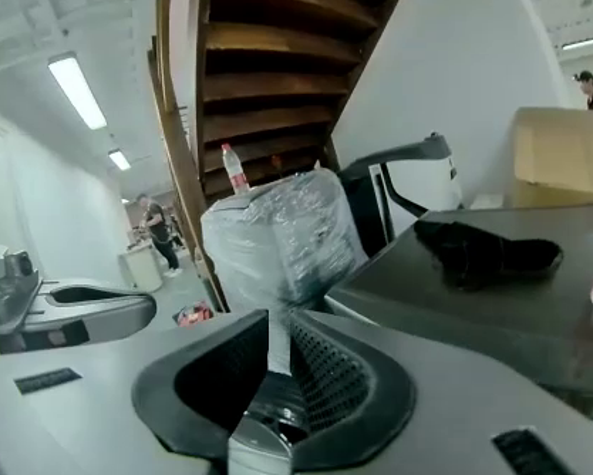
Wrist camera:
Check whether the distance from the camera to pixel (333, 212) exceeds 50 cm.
Yes.
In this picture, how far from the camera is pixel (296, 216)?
Roughly 72.2 cm.
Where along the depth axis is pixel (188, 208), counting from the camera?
Roughly 136.4 cm.
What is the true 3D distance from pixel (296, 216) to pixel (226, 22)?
Roughly 97.3 cm.
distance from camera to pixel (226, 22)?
Roughly 66.9 cm.
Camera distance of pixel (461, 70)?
Roughly 86.9 cm.
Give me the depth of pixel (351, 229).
Roughly 90.0 cm.
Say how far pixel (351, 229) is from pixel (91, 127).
Roughly 249.8 cm.
